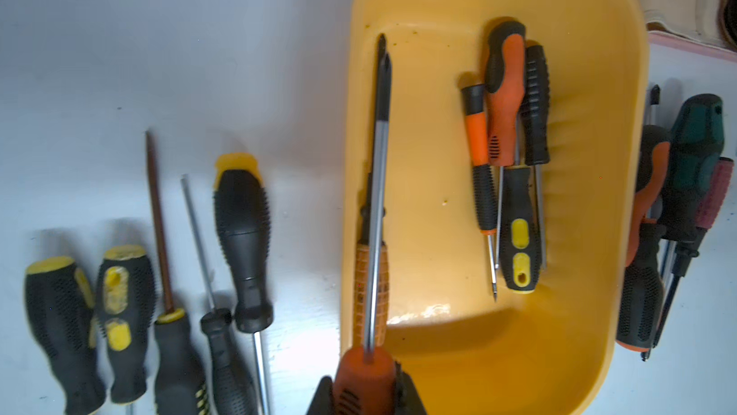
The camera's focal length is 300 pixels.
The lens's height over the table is 196 millimeters.
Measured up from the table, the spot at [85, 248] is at 0 millimeters.
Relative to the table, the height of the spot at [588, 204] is 49 millimeters.
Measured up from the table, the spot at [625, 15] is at 67 millimeters.
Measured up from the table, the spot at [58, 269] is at 20 millimeters.
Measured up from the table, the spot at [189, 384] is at 22 millimeters.
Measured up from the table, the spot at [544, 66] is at 21 millimeters.
